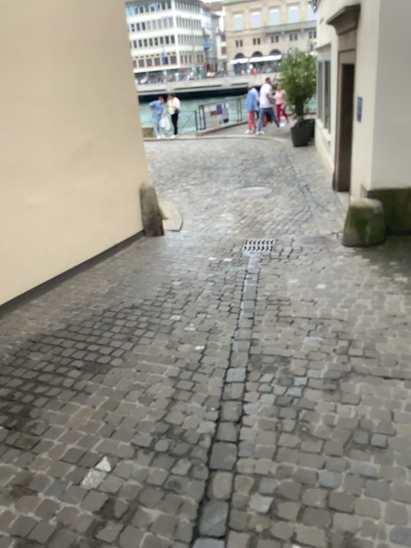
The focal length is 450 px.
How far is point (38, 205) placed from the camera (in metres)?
4.09

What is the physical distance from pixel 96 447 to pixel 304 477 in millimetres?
1015

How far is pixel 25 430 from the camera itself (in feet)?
7.91

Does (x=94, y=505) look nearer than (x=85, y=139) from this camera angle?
Yes

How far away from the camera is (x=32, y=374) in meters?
2.92

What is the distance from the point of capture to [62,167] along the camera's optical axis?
14.3 feet

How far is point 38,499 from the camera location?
1.96m

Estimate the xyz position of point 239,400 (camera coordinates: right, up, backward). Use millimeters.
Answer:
(201, -755, -2566)

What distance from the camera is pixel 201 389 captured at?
2.69 metres

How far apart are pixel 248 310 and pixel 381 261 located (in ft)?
5.33

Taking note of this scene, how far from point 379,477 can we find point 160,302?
240 centimetres

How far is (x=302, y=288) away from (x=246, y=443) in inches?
78.2

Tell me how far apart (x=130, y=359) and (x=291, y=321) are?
1247 millimetres

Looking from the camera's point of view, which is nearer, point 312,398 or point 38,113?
point 312,398

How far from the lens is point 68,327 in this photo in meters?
3.54

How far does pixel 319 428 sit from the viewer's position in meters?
2.26

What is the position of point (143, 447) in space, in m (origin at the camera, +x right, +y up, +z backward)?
(-0.30, -0.89, -2.24)

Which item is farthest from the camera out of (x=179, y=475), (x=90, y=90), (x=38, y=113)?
(x=90, y=90)

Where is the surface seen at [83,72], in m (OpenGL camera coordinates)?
(-1.25, 2.02, -4.65)

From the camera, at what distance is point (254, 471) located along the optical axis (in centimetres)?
205

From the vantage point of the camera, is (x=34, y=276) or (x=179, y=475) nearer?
(x=179, y=475)

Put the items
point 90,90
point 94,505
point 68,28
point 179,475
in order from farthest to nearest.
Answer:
point 90,90 → point 68,28 → point 179,475 → point 94,505

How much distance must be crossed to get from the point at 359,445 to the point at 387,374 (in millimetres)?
666
